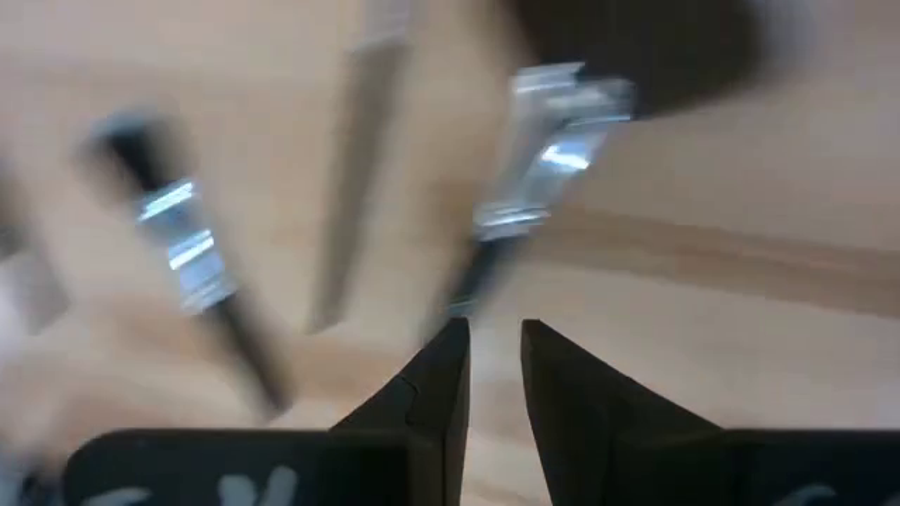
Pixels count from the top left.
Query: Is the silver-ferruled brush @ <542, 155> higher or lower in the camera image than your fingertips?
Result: higher
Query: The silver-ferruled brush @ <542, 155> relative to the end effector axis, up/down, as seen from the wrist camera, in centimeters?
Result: up 3.7 cm
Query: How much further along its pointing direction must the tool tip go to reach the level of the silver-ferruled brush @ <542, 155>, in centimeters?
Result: 3.1 cm
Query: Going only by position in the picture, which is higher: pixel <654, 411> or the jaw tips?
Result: the jaw tips
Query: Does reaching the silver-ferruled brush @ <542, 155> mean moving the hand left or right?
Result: right
